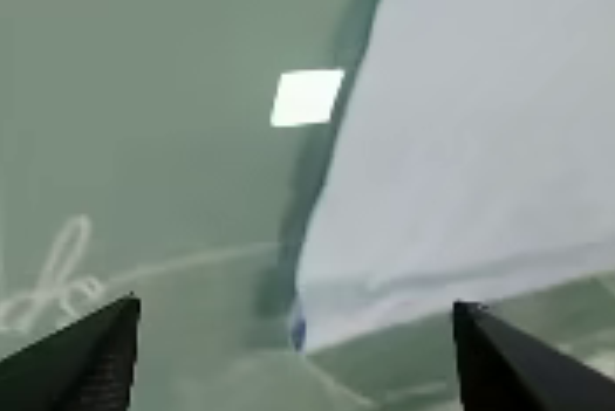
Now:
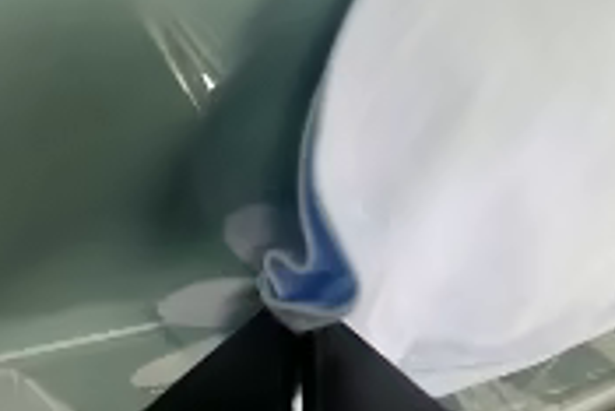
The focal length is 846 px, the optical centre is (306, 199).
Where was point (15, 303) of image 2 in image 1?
[195, 238]
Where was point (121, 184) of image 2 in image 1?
[235, 167]
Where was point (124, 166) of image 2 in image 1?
[234, 158]
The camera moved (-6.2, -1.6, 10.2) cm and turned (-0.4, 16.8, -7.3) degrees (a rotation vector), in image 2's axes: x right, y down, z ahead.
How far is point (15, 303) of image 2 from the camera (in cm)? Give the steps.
Same point in image 1: (195, 238)
Lens distortion: small
Without the rotation = (195, 238) rotated by (0.4, -16.8, 7.3) degrees = (-79, 203)
Shift in y = 203 - 303 = -100 px
Pixels from centre = 203 - 199 = 4 px
Depth = (focal length * move down - pixels from centre * move ahead) / shift = (846 * (-1.6) - 4 * 10.2) / (-100) = (-1353.6 - 40.8) / (-100) = -1394.4 / (-100) = 13.9 cm
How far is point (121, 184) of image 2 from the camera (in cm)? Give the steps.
Same point in image 1: (235, 167)
Lens distortion: small
Without the rotation = (235, 167) rotated by (0.4, -16.8, 7.3) degrees = (-23, 133)
Shift in x = -23 - 121 = -144 px
Pixels from centre = -23 - 306 = -329 px
Depth = (focal length * move right - pixels from centre * move ahead) / shift = (846 * (-6.2) - (-329) * 10.2) / (-144) = (-5245.2 - (-3355.8)) / (-144) = -1889.4 / (-144) = 13.1 cm
